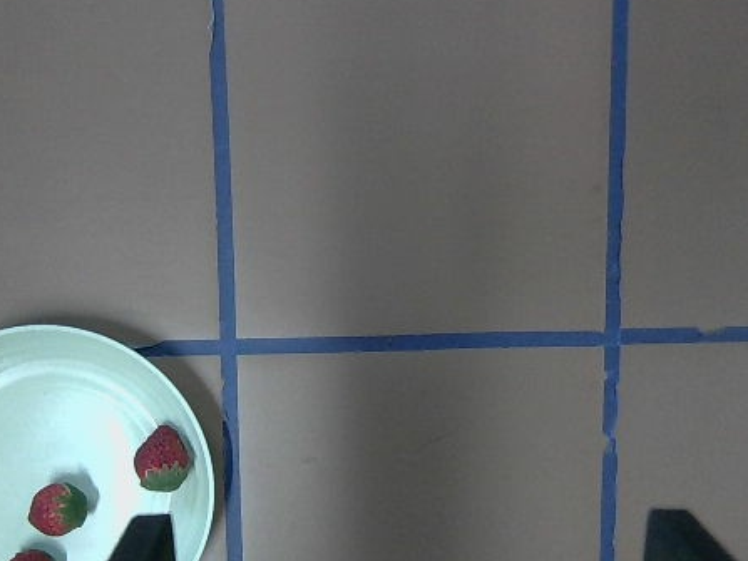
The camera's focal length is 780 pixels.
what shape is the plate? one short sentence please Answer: the plate looks round, though part of it is cut off by the edge of the photo.
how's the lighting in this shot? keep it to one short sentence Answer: it's fairly dim and muted, with soft shadows on the surface.
Compute the distance along the gripper's forward axis from the finger tips to the strawberry at (163, 458). Answer: 282 millimeters.
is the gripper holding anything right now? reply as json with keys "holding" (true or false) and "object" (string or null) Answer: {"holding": false, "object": null}
